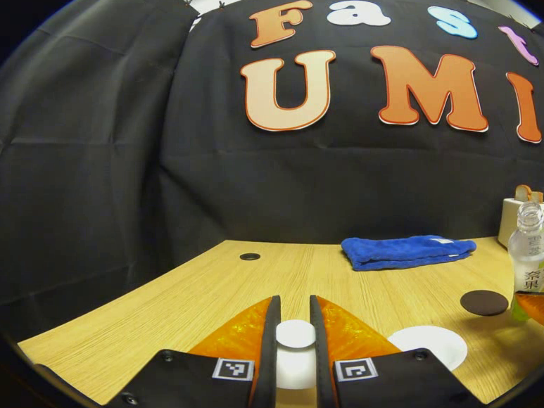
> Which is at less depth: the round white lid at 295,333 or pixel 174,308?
round white lid at 295,333
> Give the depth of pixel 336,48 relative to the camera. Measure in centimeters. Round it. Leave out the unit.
57
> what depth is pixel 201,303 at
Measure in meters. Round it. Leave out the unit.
0.36
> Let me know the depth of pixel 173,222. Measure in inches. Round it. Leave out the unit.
32
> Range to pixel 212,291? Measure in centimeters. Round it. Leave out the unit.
41
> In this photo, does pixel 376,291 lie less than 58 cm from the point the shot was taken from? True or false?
true
